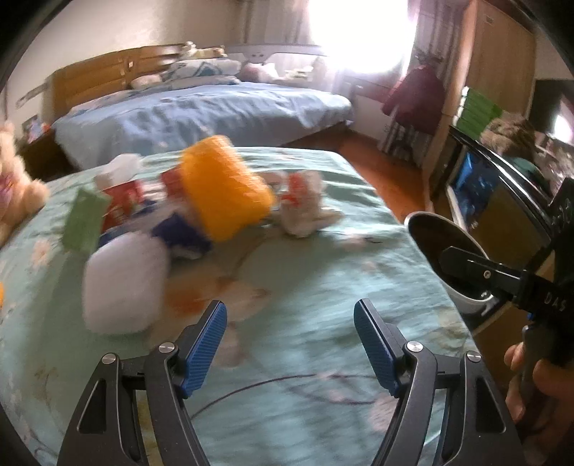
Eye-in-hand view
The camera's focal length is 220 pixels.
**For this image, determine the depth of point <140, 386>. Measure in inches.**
roughly 2.2in

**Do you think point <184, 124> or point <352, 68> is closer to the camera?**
point <184, 124>

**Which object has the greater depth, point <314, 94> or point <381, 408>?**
point <314, 94>

